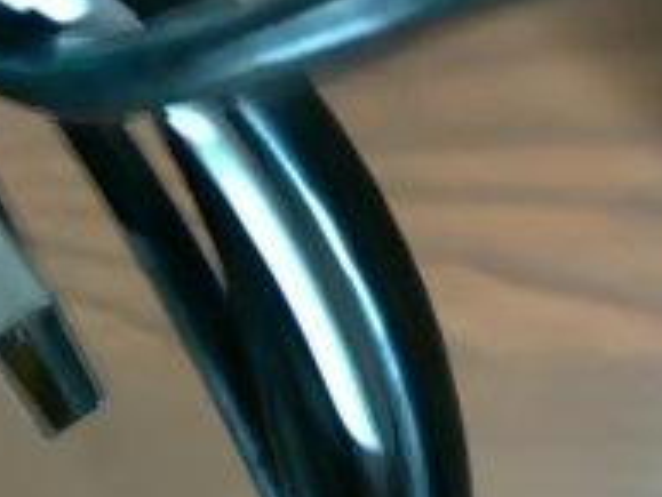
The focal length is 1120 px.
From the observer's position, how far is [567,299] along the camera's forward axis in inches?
8.52

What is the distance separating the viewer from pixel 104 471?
36.2 centimetres

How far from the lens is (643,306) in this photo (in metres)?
0.20

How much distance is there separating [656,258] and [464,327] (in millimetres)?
51

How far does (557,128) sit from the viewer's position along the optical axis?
21.4 centimetres

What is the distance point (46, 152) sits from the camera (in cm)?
36.9

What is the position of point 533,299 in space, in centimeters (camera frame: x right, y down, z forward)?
(4.1, 1.0, 22.2)

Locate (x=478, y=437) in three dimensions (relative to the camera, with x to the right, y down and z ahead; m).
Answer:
(0.032, 0.041, 0.237)

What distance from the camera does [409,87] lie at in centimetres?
24.3

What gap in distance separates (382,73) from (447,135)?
24mm

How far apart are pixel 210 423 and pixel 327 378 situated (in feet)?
0.77

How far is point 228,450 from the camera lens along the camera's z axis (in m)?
0.31

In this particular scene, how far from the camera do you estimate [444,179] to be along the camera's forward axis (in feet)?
0.78

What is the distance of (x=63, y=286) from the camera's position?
14.53 inches

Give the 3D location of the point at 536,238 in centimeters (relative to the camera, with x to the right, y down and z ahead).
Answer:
(4.1, -0.2, 22.1)
